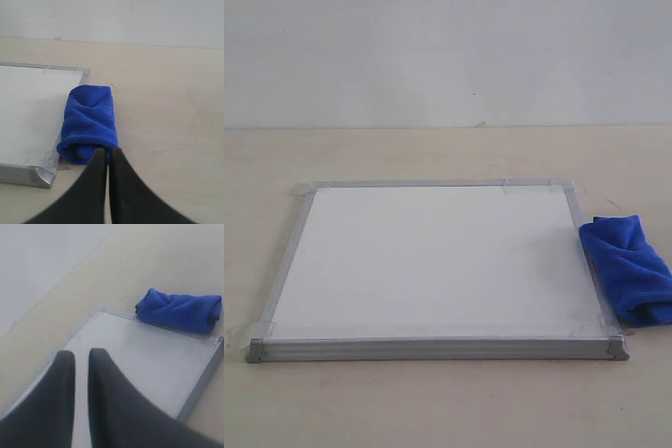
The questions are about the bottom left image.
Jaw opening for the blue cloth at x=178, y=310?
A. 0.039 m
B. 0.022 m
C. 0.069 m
C.

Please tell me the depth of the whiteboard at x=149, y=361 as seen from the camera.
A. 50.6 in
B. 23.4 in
B.

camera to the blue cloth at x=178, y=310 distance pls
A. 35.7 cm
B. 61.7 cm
B.

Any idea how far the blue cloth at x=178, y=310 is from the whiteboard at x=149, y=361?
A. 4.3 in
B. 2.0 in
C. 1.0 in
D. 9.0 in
A.

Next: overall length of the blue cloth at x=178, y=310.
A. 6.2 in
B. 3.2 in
A.

